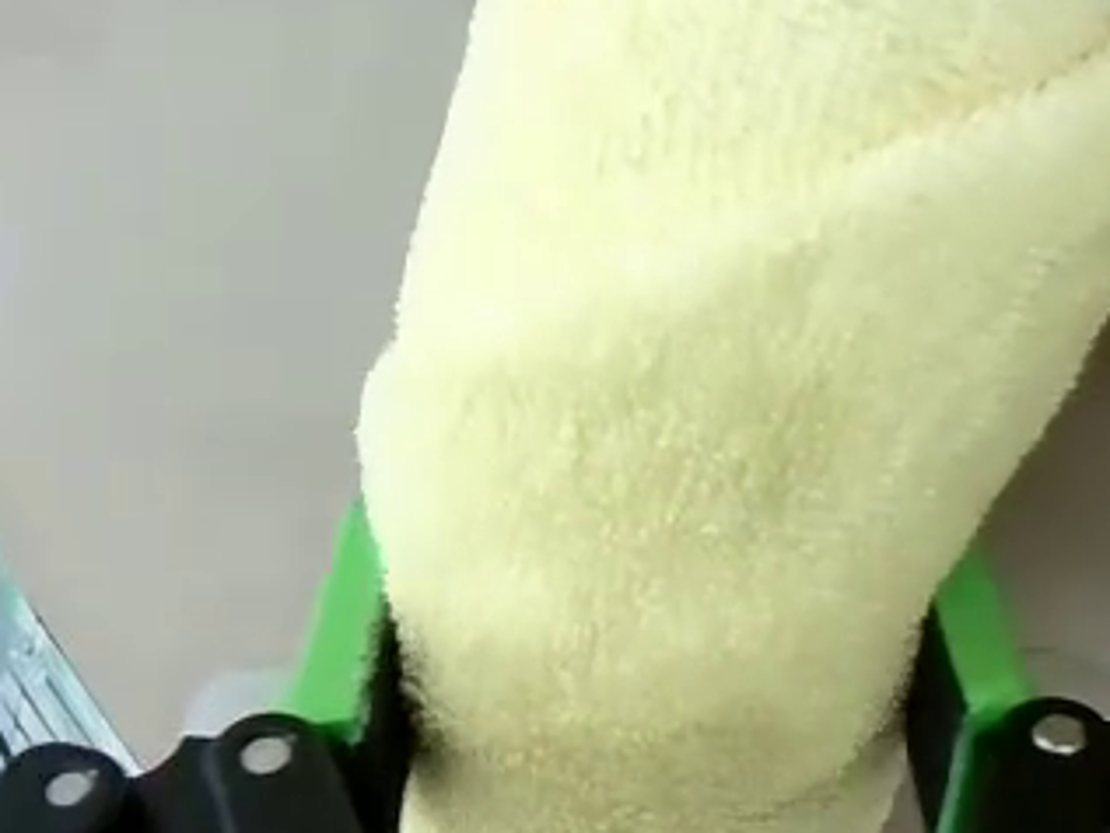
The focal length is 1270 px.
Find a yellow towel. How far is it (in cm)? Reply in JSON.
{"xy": [821, 141], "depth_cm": 11.2}
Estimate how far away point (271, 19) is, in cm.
24.4
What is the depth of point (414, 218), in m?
0.223
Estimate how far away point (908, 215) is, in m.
0.109
